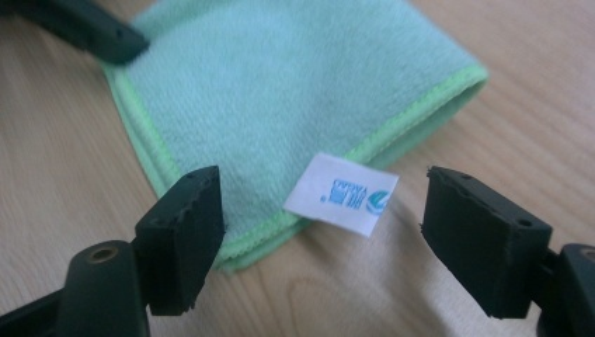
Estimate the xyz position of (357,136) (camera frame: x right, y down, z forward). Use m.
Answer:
(0.023, -0.012, 0.119)

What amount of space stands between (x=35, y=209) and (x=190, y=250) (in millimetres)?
100

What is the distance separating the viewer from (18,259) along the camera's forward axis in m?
0.116

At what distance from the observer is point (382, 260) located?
111mm

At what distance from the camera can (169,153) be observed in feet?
0.420

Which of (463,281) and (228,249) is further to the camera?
(228,249)

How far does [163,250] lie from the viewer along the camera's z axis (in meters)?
0.064

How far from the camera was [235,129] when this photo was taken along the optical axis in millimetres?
130

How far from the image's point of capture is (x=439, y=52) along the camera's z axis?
0.120 metres

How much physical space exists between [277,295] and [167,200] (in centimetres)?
5.6

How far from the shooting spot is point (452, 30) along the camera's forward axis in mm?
158

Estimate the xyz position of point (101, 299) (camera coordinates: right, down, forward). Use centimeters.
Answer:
(-3.3, 2.2, 5.0)

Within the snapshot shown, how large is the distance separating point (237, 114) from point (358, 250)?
0.246 feet

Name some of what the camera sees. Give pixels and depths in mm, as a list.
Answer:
- cloth [281,106]: 132 mm

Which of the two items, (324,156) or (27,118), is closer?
(324,156)

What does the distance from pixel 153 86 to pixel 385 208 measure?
0.384ft

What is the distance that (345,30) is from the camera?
135 millimetres

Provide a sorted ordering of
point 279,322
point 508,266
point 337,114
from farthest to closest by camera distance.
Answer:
point 337,114 > point 279,322 > point 508,266
